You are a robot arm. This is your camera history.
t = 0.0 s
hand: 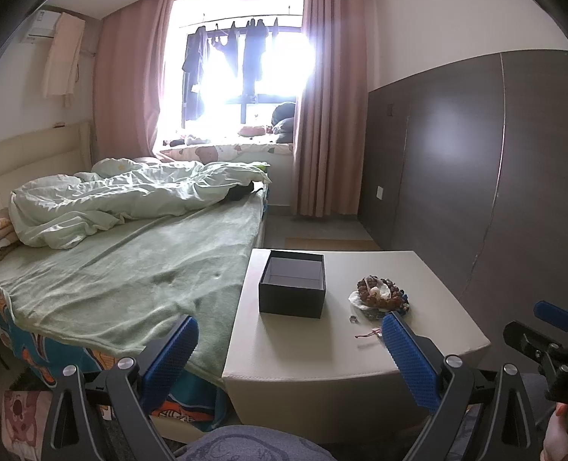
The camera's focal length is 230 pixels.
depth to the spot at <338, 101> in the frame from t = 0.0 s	1619 mm
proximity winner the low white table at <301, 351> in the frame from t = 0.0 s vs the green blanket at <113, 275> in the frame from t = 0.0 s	the low white table
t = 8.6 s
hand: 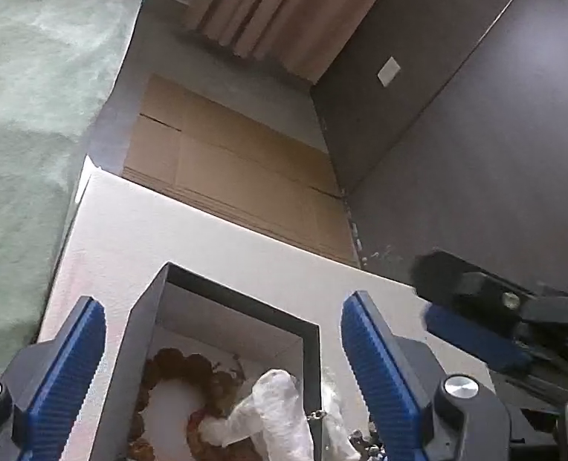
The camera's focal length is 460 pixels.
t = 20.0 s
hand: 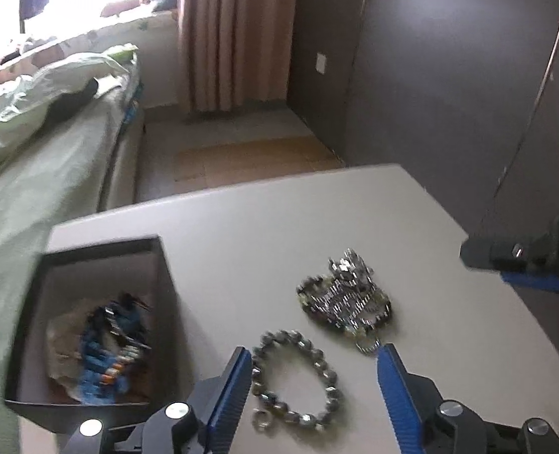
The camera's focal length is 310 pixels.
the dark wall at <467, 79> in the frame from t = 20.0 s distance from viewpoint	587 mm
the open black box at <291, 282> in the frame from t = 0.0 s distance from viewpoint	375 mm
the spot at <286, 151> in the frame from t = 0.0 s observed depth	1915 mm
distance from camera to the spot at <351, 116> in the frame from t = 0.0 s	1686 mm
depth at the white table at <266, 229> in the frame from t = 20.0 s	293 mm
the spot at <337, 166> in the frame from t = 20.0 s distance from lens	1274 mm
